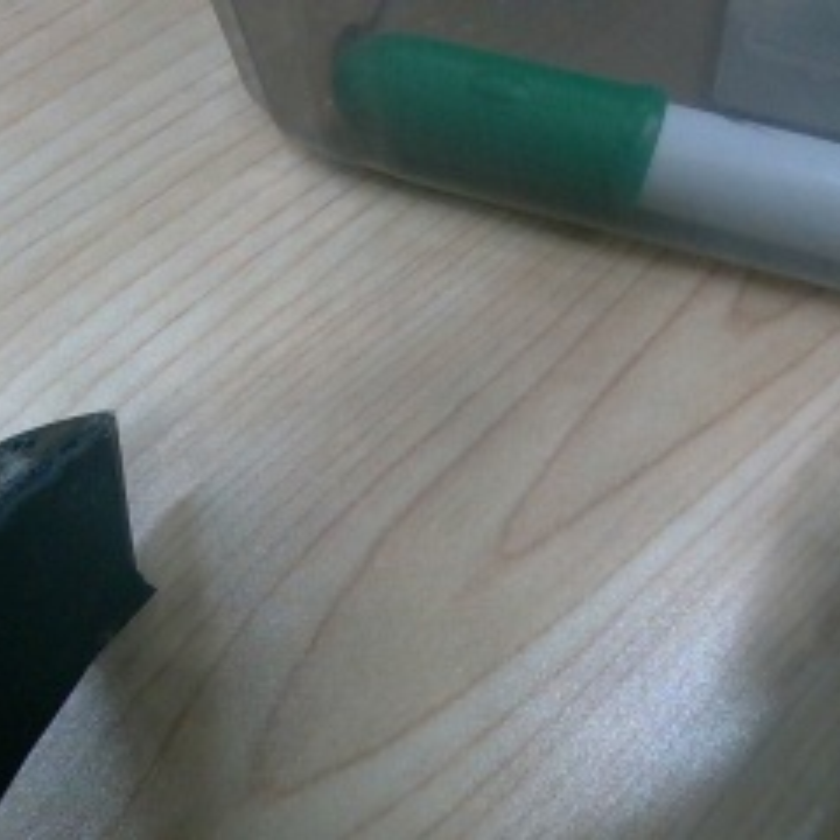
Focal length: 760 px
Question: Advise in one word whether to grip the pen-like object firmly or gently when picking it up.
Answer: Gently

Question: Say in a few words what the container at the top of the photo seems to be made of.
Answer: Translucent plastic

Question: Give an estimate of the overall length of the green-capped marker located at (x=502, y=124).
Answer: Approx. 47 millimetres

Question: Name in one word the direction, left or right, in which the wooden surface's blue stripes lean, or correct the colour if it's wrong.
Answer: Brown

